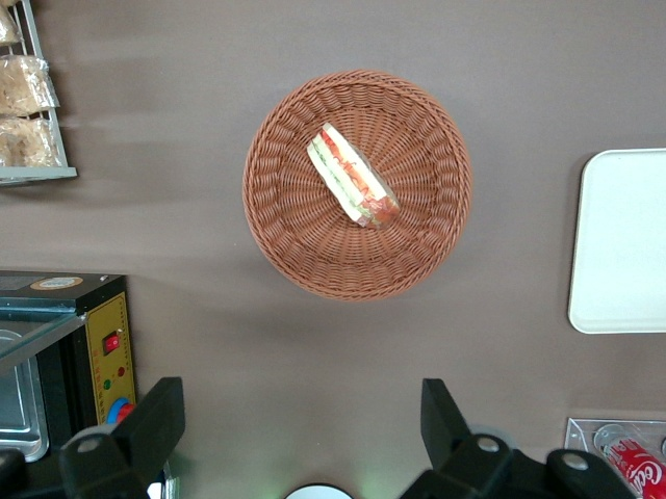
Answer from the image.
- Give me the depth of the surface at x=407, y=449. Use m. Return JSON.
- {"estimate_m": 0.665}
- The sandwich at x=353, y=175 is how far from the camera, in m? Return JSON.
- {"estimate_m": 0.470}
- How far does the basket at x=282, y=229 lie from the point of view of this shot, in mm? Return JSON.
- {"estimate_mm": 571}
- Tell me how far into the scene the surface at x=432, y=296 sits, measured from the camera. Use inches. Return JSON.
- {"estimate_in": 23.8}
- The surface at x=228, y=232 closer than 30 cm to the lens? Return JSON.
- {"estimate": false}
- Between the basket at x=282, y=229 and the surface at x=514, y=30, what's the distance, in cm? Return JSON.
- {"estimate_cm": 40.3}
